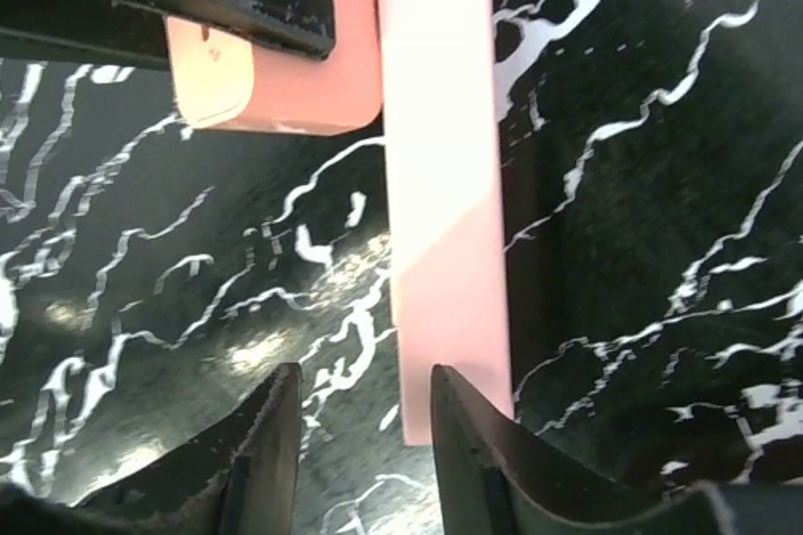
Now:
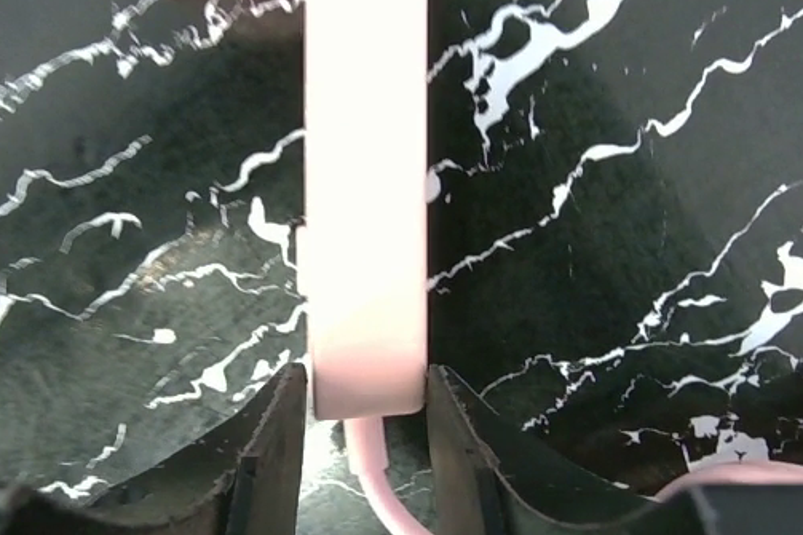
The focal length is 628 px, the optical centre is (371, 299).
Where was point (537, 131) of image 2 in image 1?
[542, 122]
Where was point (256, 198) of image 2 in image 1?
[301, 226]
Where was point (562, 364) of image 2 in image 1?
[598, 345]
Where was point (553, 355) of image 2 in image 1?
[587, 337]
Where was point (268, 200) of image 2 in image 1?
[312, 225]
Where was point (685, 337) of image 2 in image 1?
[726, 304]
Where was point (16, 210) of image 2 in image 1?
[121, 263]
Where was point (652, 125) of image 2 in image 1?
[656, 95]
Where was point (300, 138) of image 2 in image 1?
[330, 166]
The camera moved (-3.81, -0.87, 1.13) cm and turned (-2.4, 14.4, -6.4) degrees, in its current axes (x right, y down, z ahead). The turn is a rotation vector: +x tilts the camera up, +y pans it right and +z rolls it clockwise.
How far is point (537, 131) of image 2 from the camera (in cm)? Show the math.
Same point in image 1: (542, 122)
Lens distortion: small
Corrected for the turn = (542, 122) rotated by (2.4, -14.4, 6.4) degrees = (401, 112)
Shift in x = 401 − 537 = -136 px
Pixels from centre = 401 − 371 = 30 px
Depth = (focal length × move right − pixels from centre × move ahead) / shift = (628 × (-3.81) − 30 × 1.13) / (-136) = (-2392.68 − 33.9) / (-136) = -2426.58 / (-136) = 17.8 cm
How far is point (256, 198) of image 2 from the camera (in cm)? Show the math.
Same point in image 1: (301, 226)
Lens distortion: small
Corrected for the turn = (301, 226) rotated by (2.4, -14.4, 6.4) degrees = (143, 177)
Shift in x = 143 − 256 = -113 px
Pixels from centre = 143 − 371 = -228 px
Depth = (focal length × move right − pixels from centre × move ahead) / shift = (628 × (-3.81) − (-228) × 1.13) / (-113) = (-2392.68 − (-257.64)) / (-113) = -2135.04 / (-113) = 18.9 cm
